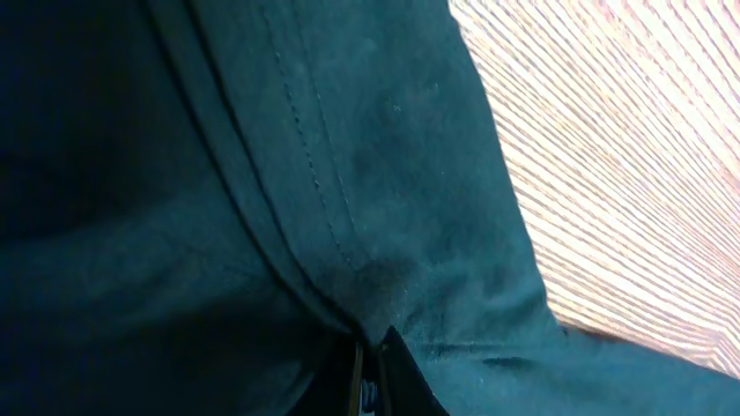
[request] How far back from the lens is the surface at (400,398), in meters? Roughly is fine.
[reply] Roughly 0.06 meters.
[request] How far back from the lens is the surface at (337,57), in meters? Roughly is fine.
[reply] Roughly 0.09 meters.
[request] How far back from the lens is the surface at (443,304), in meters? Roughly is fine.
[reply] Roughly 0.11 meters.
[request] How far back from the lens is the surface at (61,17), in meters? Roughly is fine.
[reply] Roughly 0.07 meters.
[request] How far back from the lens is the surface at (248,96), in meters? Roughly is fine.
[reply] Roughly 0.08 meters.
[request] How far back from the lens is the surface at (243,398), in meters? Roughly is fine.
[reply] Roughly 0.09 meters.
